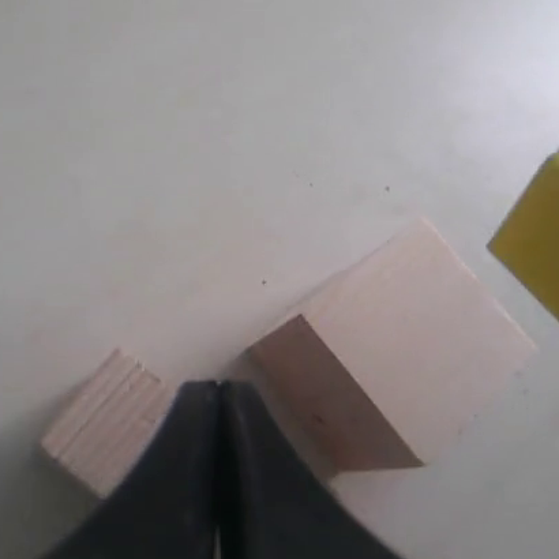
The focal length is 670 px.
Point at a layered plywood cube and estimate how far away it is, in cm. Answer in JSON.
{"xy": [394, 355], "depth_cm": 27.8}
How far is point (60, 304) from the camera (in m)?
0.33
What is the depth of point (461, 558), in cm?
33.7
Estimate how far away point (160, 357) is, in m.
0.33
